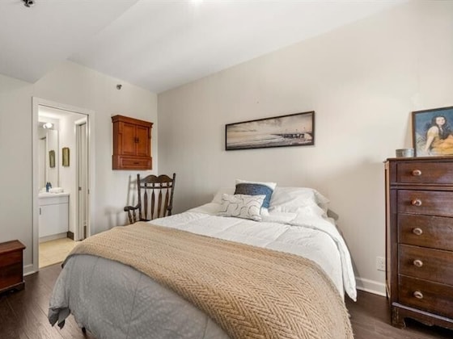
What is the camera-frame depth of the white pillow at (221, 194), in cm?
278.8
